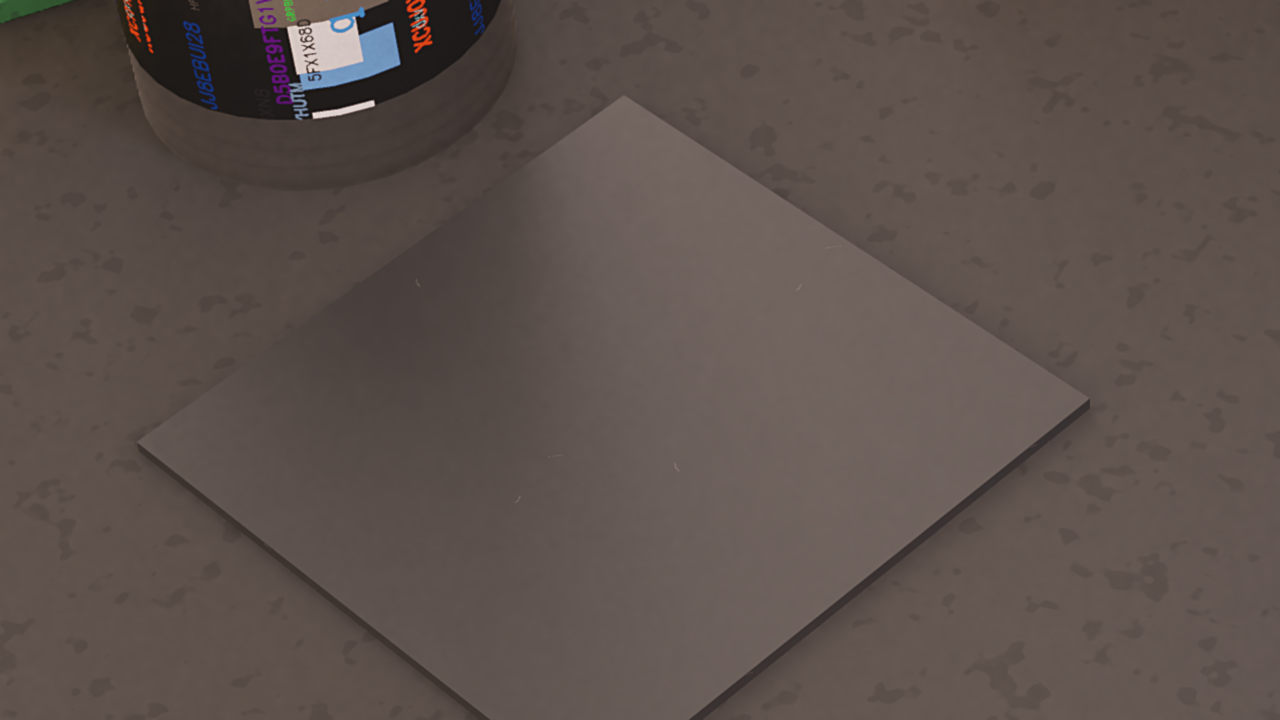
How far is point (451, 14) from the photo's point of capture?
0.67 meters

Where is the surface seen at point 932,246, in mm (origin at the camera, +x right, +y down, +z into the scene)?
(44, -17, 660)

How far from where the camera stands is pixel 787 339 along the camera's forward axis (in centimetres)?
64.6

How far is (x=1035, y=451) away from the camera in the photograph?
0.63m

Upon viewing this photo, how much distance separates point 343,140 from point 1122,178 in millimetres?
118

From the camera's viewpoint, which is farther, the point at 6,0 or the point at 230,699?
the point at 6,0

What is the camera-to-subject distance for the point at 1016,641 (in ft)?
1.98

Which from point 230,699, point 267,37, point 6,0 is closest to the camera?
point 230,699

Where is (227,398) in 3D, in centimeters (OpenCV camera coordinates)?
(-6.0, 0.6, 64.9)

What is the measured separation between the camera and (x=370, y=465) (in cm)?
63.7

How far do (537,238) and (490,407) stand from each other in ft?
0.12

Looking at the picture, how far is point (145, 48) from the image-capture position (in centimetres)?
67.6

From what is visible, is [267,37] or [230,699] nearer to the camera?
[230,699]

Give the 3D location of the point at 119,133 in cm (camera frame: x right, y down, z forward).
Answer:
(-8.2, -3.6, 69.5)

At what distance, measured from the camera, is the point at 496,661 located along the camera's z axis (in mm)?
609

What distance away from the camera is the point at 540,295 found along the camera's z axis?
2.157ft

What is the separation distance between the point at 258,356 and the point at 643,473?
6.4 cm

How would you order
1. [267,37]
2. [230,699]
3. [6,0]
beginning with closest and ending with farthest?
[230,699] → [267,37] → [6,0]

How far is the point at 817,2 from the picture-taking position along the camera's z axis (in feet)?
2.30

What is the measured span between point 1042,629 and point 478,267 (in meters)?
0.11

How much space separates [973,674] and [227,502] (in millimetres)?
112

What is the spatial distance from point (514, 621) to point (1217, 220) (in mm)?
126
